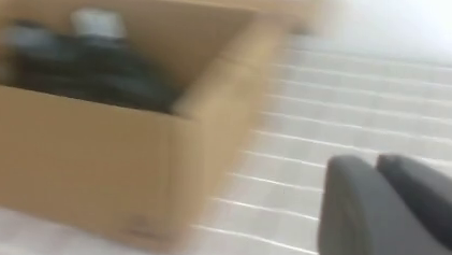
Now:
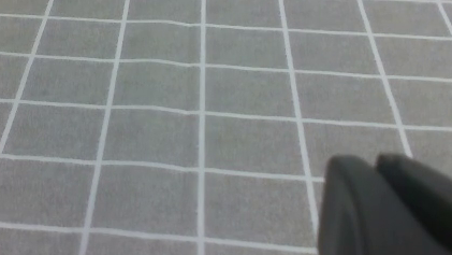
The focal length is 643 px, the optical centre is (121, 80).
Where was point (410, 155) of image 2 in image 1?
out of view
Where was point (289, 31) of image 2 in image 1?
out of view
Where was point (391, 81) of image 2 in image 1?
out of view
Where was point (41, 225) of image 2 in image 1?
out of view
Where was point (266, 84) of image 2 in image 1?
out of view
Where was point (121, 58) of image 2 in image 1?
out of view
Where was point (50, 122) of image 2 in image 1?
out of view
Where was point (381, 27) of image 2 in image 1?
out of view
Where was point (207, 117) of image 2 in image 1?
out of view
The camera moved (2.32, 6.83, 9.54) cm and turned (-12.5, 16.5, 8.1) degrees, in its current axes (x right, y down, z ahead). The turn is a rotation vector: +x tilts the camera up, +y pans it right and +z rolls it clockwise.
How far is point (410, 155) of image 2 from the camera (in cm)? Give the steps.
In image 1: out of view, so can't triangulate
Depth by eye: about 30.0 cm
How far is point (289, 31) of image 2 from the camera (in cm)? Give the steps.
In image 1: out of view, so can't triangulate
Depth by eye: about 37.5 cm
